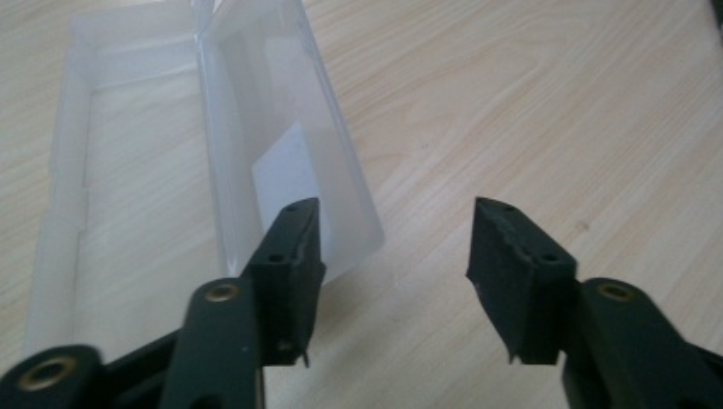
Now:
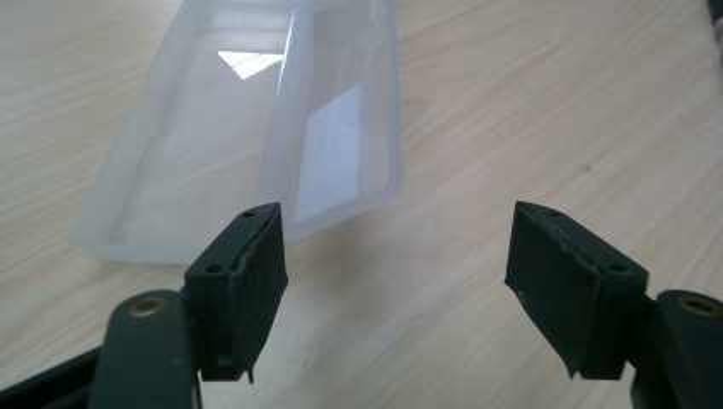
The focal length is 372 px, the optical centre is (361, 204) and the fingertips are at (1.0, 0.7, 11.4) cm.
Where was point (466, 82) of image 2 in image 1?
[442, 126]
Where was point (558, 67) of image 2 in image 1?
[547, 96]
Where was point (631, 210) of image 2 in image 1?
[639, 276]
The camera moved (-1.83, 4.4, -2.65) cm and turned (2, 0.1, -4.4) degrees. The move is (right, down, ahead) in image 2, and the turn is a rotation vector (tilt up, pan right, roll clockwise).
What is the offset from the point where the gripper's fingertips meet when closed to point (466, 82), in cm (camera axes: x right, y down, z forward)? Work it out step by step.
In image 1: (442, 126)
Lens distortion: small
Without the rotation = (442, 126) rotated by (-2, -0.1, 4.4) degrees = (446, 146)
Parallax in y = 146 - 82 = 64 px
Pixels from centre = 146 - 204 = -58 px
Depth = (focal length * move down - pixels from centre * move ahead) / parallax = (372 * 4.4 - (-58) * (-2.65)) / 64 = (1636.8 - 153.7) / 64 = 1483.1 / 64 = 23.2 cm
Right of the camera = (x - centre x) * depth / focal length = (466 - 361) * 23.2 / 372 = 6.5 cm
Down from the camera = (y - centre y) * depth / focal length = (82 - 204) * 23.2 / 372 = -7.6 cm
Offset = (right, down, depth) - fingertips = (6.5, -7.6, 23.2) - (1.0, 0.7, 11.4) = (5.5, -8.3, 11.8) cm
Would the fingertips close on that exact spot? no
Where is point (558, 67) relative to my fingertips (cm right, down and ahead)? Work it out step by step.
In image 1: (547, 96)
Lens distortion: small
Without the rotation = (547, 96) rotated by (-2, -0.1, 4.4) degrees = (552, 124)
Parallax in y = 124 - 67 = 57 px
Pixels from centre = 124 - 204 = -80 px
Depth = (focal length * move down - pixels from centre * move ahead) / parallax = (372 * 4.4 - (-80) * (-2.65)) / 57 = (1636.8 - 212) / 57 = 1424.8 / 57 = 25.0 cm
Right of the camera: about 13.3 cm
Down from the camera: about -9.4 cm
Offset = (right, down, depth) - fingertips = (13.3, -9.4, 25.0) - (1.0, 0.7, 11.4) = (12.3, -10.1, 13.6) cm
Would the fingertips close on that exact spot? no
